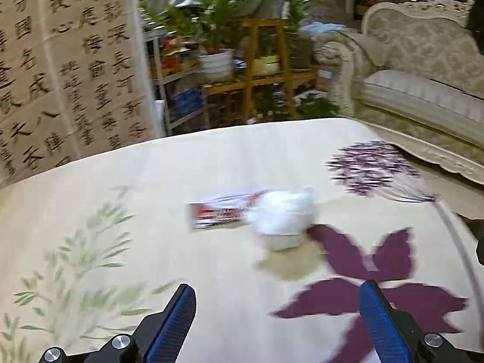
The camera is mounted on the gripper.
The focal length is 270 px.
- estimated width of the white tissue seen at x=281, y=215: 1.8 in
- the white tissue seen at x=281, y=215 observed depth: 7.1 in
